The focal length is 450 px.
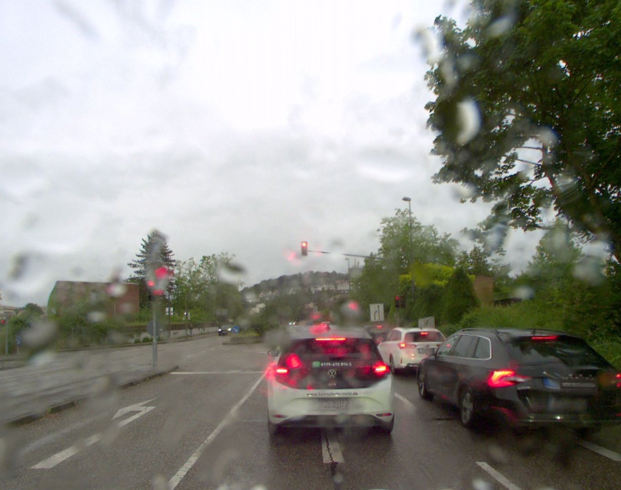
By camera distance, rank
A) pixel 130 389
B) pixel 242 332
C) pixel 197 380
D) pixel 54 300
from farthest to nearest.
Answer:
pixel 54 300
pixel 242 332
pixel 197 380
pixel 130 389

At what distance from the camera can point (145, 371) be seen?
44.8 ft

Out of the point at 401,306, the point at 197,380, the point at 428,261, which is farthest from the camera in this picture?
the point at 428,261

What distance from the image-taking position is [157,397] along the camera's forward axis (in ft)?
31.0

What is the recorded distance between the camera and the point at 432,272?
48.9 m

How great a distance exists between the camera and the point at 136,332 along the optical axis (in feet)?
145

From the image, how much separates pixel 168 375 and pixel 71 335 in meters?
30.6

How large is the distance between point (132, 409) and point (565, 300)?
10807 millimetres

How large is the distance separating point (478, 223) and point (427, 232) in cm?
4316

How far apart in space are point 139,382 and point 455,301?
61.9ft

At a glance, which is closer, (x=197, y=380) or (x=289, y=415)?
(x=289, y=415)

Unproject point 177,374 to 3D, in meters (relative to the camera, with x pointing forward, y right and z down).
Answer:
(13.80, -4.27, 4.09)

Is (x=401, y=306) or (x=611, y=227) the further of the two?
(x=401, y=306)

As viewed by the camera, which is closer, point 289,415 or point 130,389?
point 289,415

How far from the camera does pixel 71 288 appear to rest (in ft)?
242

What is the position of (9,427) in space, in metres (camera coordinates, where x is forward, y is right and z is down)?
(6.42, -4.63, 2.74)

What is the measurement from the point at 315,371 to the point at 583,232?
11019mm

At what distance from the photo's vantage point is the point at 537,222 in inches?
621

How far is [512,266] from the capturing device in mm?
77377

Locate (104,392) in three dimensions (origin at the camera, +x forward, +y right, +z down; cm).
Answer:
(971, -470, 329)

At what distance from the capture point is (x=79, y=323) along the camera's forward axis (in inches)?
1599

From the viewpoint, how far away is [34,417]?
7091 millimetres

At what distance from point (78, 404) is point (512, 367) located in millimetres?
7892
